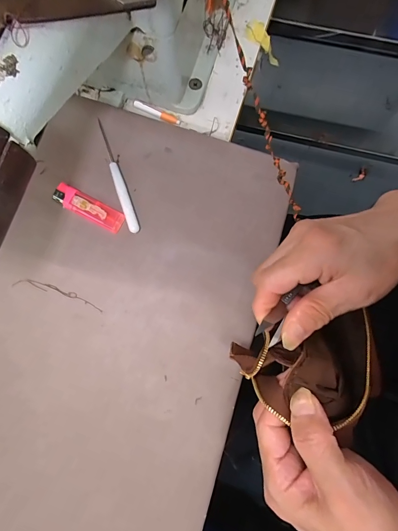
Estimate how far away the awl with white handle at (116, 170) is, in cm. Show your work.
Edges: (99, 118), (136, 233)
Actual size ≈ 13.2 cm
Apparent size = √((136 - 99)² + (233 - 118)²) = 121 px
Focal length ≈ 320 px
Depth = focal length × actual size / apparent size = 320 × 13.2 / 121 = 34.9 cm
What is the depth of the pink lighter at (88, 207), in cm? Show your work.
Edges: (54, 190), (122, 225)
Actual size ≈ 8.1 cm
Apparent size = √((122 - 54)² + (225 - 190)²) = 76 px
Depth = focal length × actual size / apparent size = 320 × 8.1 / 76 = 34.1 cm
